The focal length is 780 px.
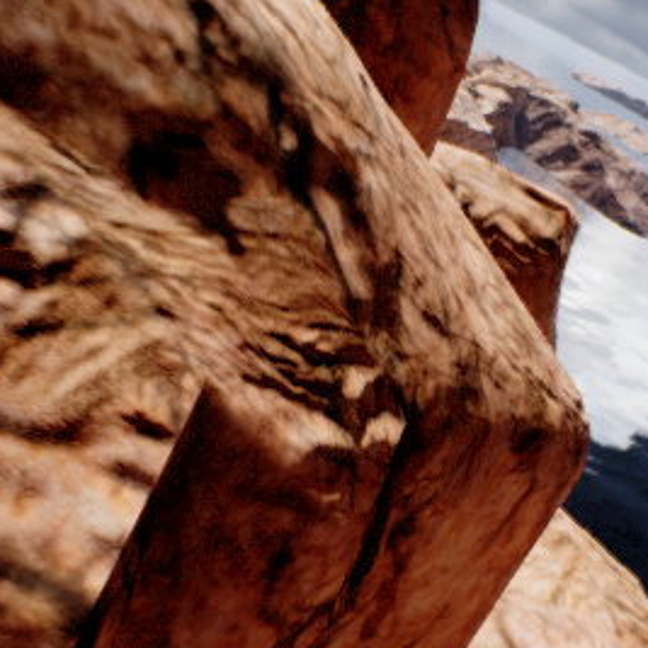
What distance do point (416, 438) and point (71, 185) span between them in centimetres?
448

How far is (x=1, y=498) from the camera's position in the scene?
13.3ft

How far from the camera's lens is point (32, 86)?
571cm

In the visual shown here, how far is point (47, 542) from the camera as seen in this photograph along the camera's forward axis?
13.5 feet

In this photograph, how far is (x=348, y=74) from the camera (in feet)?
32.6

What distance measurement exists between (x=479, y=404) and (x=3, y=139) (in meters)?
6.22

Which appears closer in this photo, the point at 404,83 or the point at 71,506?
the point at 71,506

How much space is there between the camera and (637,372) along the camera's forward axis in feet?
247

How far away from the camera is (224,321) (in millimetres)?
5925

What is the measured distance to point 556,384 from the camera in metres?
12.8

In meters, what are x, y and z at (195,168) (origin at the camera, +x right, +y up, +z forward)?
(-1.02, 1.25, 6.43)

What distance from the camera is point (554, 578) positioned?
18.6 metres

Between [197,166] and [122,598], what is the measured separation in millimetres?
3400

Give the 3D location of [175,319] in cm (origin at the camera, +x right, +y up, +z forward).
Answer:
(-102, 2, 553)

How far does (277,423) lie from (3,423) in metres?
2.20

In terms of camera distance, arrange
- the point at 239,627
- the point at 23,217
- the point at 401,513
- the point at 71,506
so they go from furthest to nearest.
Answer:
the point at 401,513 → the point at 239,627 → the point at 23,217 → the point at 71,506

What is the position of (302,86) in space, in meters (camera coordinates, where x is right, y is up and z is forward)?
(-0.19, 2.32, 7.71)

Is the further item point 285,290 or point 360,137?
point 360,137

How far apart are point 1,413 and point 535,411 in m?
8.48

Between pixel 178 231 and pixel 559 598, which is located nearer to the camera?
pixel 178 231

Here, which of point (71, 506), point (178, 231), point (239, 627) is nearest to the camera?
point (71, 506)

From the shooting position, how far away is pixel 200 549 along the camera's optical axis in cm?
548

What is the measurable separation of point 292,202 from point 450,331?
295 centimetres
